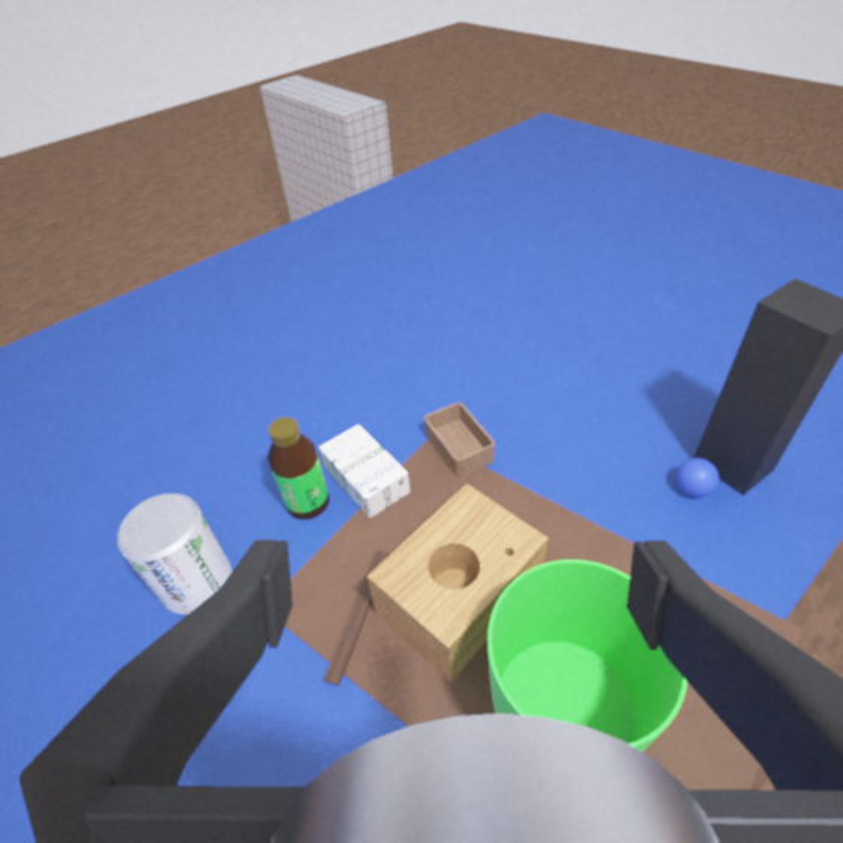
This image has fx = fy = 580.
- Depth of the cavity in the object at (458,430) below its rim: 0.027 metres
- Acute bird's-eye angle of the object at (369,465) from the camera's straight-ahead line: 34 deg
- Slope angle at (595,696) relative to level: 0 deg
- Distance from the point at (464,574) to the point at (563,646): 0.111 metres
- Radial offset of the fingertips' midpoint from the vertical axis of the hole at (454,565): 0.180 metres
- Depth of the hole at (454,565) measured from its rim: 0.046 metres
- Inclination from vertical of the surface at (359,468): 90 deg
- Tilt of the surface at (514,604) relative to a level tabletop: 87 deg
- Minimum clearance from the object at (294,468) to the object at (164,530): 0.082 metres
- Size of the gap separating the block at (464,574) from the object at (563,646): 0.022 metres
